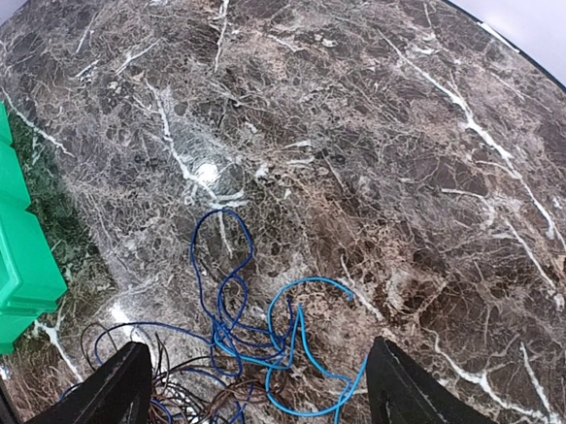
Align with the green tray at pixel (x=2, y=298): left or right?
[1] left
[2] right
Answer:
[1] left
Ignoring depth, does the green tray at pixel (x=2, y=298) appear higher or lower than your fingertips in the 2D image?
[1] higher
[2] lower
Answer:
[1] higher
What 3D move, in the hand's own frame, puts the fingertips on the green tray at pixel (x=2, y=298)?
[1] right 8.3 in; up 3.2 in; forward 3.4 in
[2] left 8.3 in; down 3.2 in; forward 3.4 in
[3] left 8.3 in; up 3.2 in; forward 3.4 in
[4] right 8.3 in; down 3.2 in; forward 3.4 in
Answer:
[2] left 8.3 in; down 3.2 in; forward 3.4 in
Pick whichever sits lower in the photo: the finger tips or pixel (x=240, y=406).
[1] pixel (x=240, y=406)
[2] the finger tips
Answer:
[1] pixel (x=240, y=406)
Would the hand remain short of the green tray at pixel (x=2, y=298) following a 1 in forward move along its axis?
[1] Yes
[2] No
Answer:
[1] Yes
